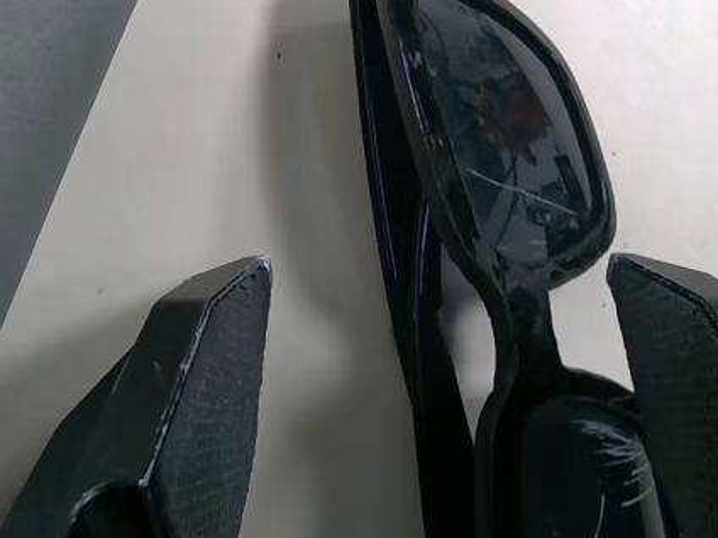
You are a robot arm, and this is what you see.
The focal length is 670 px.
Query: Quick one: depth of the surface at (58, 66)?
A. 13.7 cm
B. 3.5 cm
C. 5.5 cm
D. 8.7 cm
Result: D
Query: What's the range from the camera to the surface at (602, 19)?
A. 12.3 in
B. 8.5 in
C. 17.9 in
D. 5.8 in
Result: D
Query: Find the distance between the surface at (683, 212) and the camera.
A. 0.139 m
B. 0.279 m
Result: A
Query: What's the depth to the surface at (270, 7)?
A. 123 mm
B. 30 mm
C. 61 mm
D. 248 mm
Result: A
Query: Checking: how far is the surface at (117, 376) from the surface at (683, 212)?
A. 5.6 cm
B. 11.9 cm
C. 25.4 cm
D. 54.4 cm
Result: B
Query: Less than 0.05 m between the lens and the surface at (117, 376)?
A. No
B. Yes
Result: A
